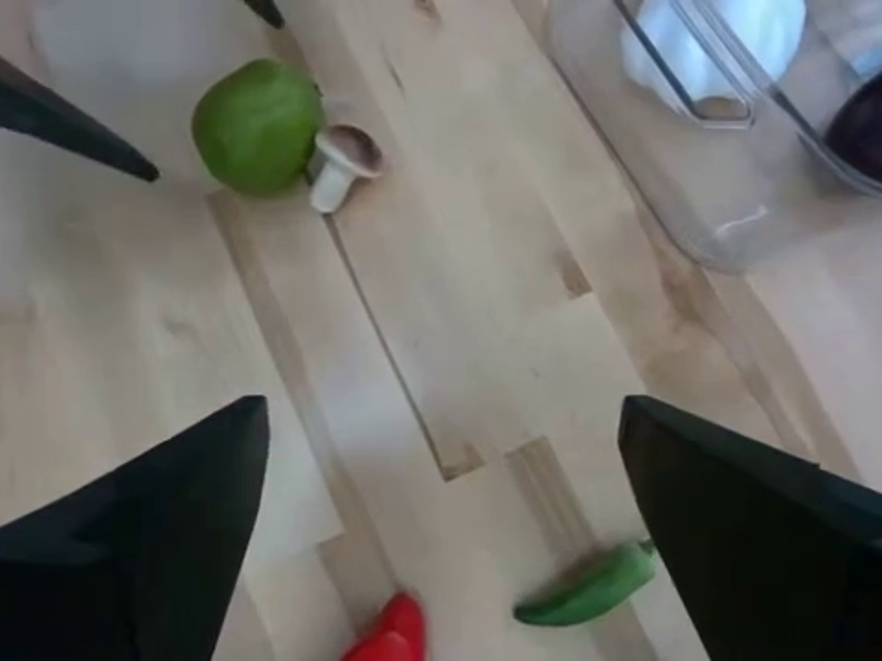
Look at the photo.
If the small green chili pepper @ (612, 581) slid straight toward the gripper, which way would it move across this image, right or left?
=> left
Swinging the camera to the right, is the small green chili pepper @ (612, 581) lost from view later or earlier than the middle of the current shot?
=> later
